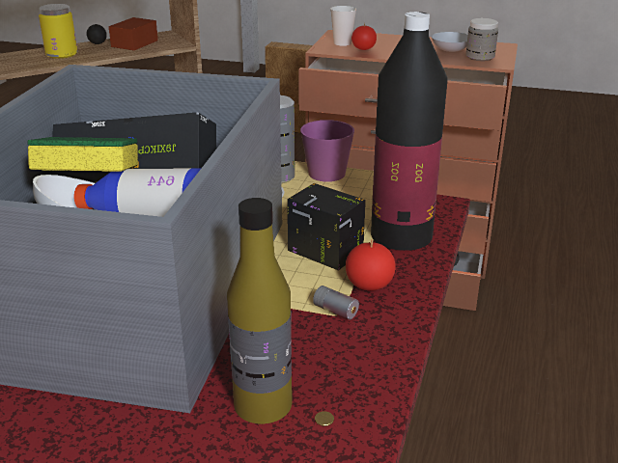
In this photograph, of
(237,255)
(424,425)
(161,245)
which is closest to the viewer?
(161,245)

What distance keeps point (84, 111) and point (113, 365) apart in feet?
1.487

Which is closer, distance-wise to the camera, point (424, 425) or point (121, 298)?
point (121, 298)

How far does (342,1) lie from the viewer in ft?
13.239

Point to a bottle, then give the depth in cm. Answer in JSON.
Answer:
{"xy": [408, 140], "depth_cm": 95.8}

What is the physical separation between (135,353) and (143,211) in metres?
0.178

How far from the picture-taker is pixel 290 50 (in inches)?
128.08

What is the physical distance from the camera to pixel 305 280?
3.197 ft

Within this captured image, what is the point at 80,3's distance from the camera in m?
4.460

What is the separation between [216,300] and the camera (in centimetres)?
81.5

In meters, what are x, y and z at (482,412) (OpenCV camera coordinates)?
(0.430, 0.449, 1.870)

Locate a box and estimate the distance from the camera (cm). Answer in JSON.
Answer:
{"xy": [324, 225], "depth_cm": 97.4}

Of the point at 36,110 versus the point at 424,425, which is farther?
the point at 424,425

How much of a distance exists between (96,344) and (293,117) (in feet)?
1.813

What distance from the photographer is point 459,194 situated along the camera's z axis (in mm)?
2262

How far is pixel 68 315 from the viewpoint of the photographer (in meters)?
0.732

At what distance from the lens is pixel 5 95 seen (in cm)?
385.9

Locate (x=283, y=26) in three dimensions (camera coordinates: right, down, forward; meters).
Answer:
(-0.142, -1.141, 4.191)

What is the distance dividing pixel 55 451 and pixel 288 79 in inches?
108.26
